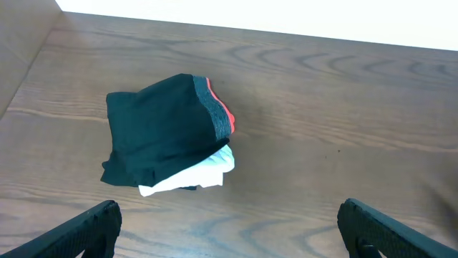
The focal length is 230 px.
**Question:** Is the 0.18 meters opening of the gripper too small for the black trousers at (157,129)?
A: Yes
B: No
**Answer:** A: Yes

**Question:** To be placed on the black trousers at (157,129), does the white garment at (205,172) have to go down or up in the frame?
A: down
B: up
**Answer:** B: up

